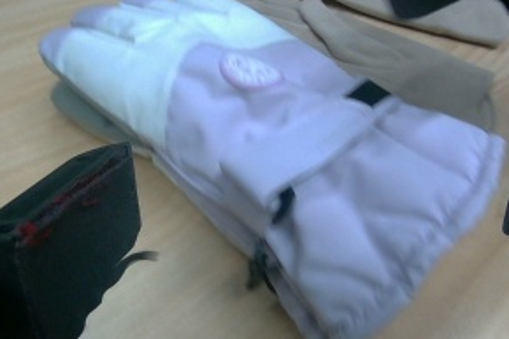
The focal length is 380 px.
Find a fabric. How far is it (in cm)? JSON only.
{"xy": [344, 185], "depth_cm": 14.3}
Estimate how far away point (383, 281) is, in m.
0.127
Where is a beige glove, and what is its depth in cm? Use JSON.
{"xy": [437, 81], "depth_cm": 29.3}
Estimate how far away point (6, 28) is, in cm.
32.1
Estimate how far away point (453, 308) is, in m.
0.182
